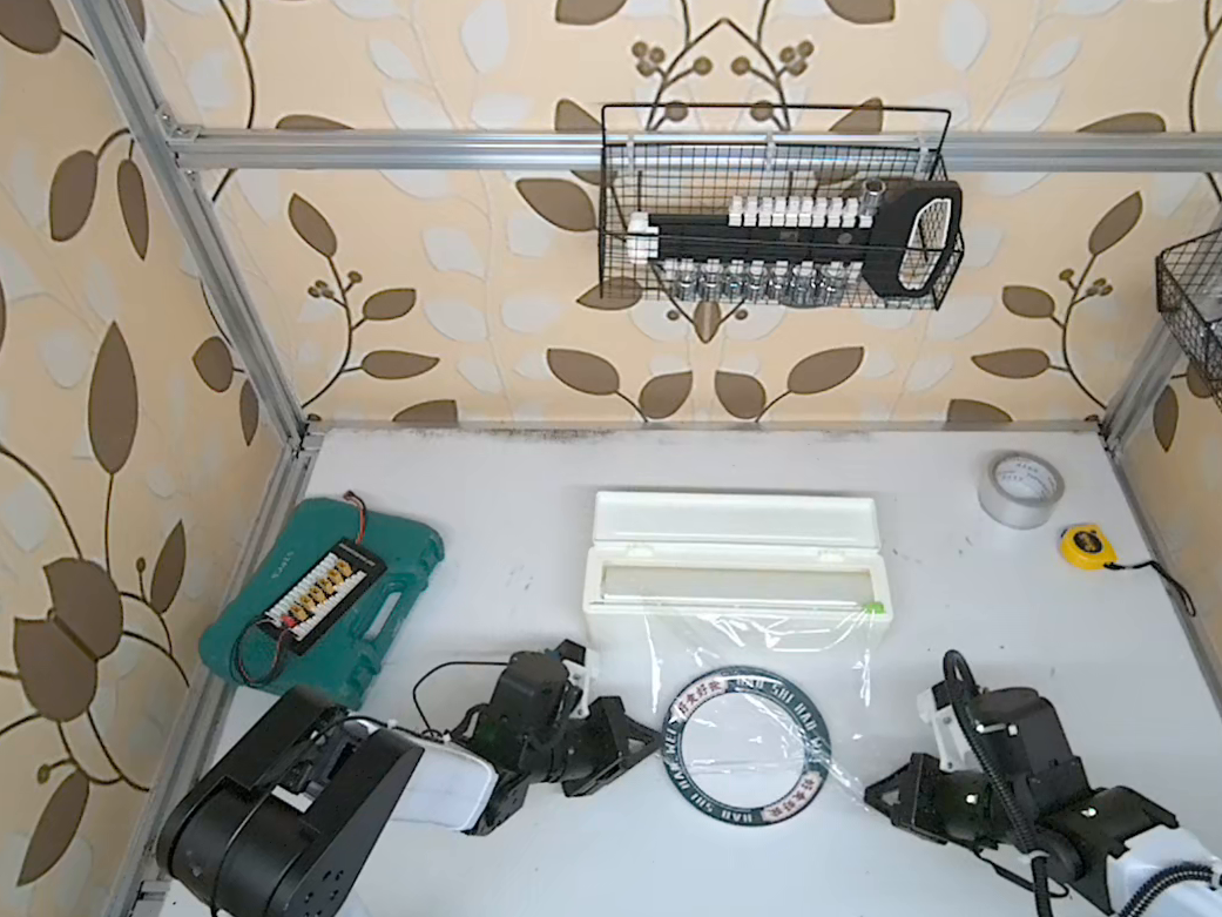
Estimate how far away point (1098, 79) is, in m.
0.89
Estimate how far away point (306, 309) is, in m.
1.12
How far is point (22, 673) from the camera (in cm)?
74.9
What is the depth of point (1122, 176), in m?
0.97
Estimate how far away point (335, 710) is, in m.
0.55
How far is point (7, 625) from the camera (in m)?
0.74
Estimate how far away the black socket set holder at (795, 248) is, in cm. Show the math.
Edges: (795, 197), (795, 299)
Actual size: about 10.4 cm
Apparent size = 299 - 197 = 102 px
Focal length: about 860 px
Depth = focal length * actual size / apparent size = 860 * 10.4 / 102 = 87.7 cm
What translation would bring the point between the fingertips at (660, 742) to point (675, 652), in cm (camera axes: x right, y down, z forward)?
1.7, -9.2, 2.0
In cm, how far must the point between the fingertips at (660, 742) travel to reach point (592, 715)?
10.5
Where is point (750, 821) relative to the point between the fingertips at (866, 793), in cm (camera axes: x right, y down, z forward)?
-11.4, 3.1, 0.9
